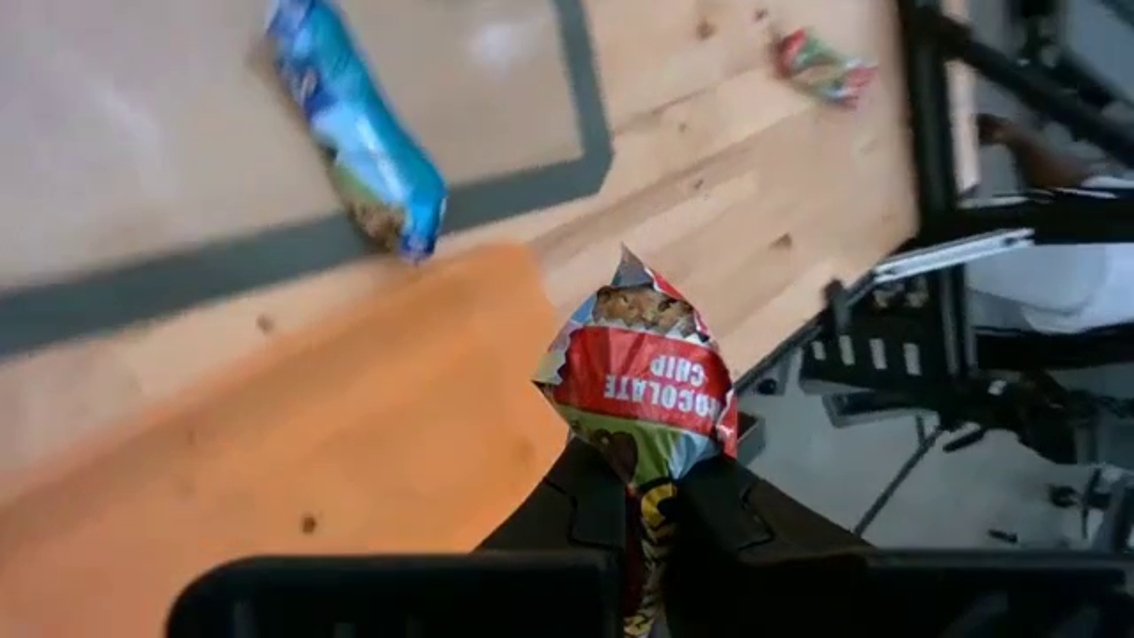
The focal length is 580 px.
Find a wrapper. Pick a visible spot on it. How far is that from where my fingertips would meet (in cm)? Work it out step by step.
Where the fingertips would meet: pixel (625, 425), depth ≈ 11.0 cm
Wrapper: pixel (383, 171), depth ≈ 27.1 cm
Ahead = object depth − fingertip depth = 27.1 − 11.0 = 16.1 cm
Right of the fingertips ≈ -9.9 cm
Down from the fingertips ≈ -9.2 cm
Total distance = √(ahead² + right² + down²) = √(16.1² + (-9.9)² + (-9.2)²) = 21.0 cm
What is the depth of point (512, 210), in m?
0.34
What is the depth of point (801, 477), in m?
2.23
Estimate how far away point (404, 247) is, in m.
0.28
